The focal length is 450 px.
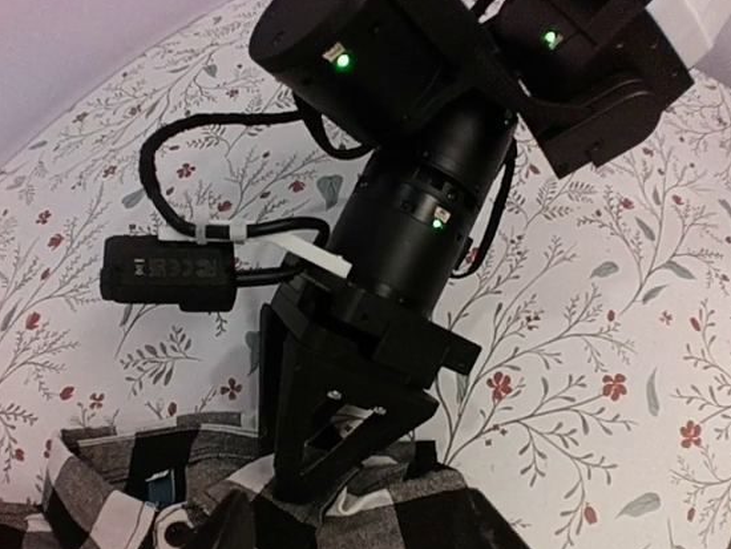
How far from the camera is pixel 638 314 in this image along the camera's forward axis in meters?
0.263

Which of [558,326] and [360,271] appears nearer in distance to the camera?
[360,271]

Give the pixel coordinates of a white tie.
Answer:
(238,233)

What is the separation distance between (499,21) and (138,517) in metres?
0.266

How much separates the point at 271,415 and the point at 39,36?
483 mm

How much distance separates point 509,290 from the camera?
0.907 feet

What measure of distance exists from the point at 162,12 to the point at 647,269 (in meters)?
0.612

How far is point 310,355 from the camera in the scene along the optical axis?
0.155 m

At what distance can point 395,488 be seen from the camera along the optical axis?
0.672 feet

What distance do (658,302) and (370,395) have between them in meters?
0.225

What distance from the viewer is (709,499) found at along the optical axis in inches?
7.63

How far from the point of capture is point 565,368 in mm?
247

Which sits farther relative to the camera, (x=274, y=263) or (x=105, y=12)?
(x=105, y=12)

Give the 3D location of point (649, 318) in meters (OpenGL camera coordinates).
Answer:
(0.189, -0.028, -0.261)

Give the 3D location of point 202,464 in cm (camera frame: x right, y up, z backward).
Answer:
(-8.2, -9.6, -20.5)

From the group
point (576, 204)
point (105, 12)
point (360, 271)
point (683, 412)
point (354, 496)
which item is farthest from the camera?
point (105, 12)

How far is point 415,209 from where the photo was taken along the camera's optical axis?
16.9 centimetres

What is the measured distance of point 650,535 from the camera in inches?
7.45
